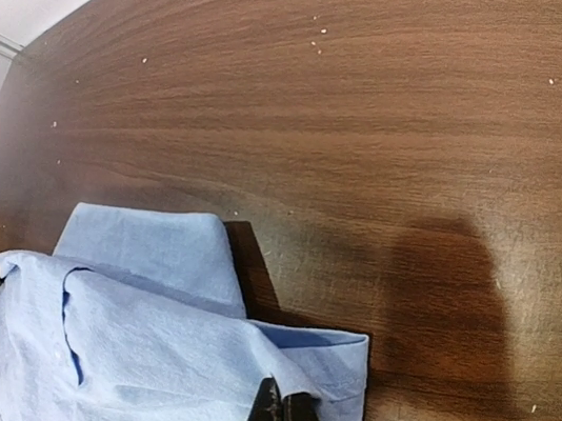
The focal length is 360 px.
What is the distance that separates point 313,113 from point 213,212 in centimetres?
6.7

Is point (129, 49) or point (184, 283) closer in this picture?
point (184, 283)

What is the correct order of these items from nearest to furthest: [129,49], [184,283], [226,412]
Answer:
[226,412] < [184,283] < [129,49]

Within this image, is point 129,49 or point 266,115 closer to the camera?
point 266,115

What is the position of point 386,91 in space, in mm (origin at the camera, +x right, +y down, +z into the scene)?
(45, -50, 141)

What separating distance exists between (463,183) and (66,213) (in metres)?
0.27

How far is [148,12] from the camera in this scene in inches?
10.01

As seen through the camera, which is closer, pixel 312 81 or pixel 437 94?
pixel 437 94

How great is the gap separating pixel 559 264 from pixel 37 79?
53.2 centimetres

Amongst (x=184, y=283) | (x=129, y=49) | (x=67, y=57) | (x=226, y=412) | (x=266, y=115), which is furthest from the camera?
(x=67, y=57)

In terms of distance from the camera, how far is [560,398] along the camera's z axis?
0.09 metres

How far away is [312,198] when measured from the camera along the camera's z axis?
0.487 ft

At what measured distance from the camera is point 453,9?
13.2 cm

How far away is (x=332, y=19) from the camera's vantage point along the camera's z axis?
0.532 ft

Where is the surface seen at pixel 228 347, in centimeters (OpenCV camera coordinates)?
(-1.8, 4.8, 11.9)

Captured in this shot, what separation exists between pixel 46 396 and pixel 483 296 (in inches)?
9.52

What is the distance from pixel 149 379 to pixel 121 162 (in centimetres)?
14.6

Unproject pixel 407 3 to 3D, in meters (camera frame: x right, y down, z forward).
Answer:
(0.061, -0.099, 0.144)

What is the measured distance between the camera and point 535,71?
0.364 ft

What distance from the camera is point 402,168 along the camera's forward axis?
132mm

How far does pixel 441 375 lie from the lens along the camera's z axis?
0.11 m

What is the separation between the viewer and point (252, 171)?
16.6 centimetres

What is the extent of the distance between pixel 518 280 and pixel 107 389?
174 millimetres
